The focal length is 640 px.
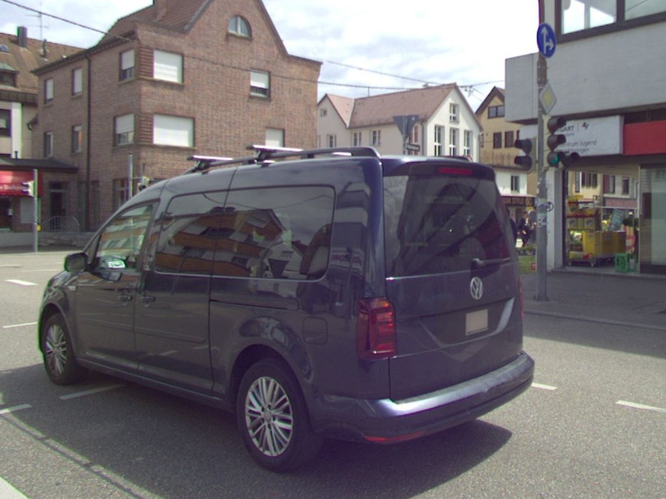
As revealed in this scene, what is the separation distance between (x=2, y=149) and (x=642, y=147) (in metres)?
45.2

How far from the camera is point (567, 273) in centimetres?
316

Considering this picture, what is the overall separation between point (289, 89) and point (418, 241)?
108 ft

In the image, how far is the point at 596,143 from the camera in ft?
43.4

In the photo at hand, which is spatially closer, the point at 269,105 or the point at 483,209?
the point at 483,209

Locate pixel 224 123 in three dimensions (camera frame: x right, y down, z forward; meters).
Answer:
(-5.33, -6.15, 32.21)

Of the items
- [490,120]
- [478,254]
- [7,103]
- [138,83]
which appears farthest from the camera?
[490,120]

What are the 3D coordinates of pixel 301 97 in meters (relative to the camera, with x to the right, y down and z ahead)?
(-1.69, -8.27, 35.44)

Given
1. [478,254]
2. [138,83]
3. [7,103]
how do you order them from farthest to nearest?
[7,103], [138,83], [478,254]

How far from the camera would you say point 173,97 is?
99.4ft

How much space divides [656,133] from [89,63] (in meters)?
28.9

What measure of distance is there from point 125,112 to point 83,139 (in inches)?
189

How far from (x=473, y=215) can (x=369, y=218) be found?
2.46 m

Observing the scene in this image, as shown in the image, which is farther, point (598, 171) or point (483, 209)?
point (598, 171)

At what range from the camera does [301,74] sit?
116 feet

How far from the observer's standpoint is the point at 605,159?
44.4 ft

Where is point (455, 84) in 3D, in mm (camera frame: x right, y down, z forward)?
(8485, -11024, 42489)

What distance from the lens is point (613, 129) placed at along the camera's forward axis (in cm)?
1290

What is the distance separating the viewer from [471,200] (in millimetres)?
2858

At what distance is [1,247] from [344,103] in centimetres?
2546

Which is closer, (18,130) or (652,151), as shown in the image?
(652,151)

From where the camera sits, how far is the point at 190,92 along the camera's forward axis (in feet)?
101

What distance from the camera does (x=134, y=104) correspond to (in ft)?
97.3
